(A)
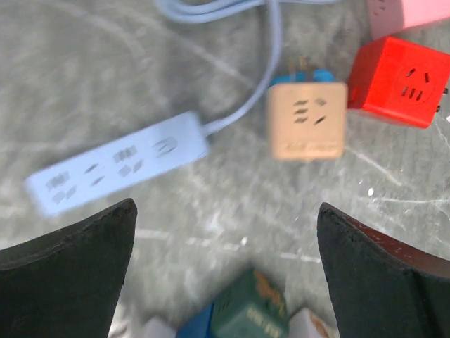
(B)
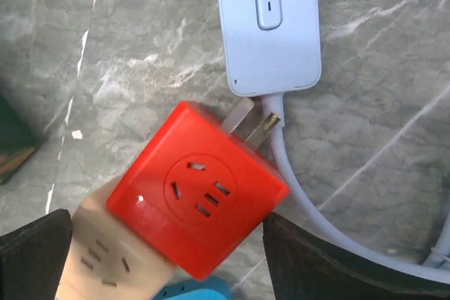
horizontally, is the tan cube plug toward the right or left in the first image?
right
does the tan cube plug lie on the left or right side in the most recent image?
left
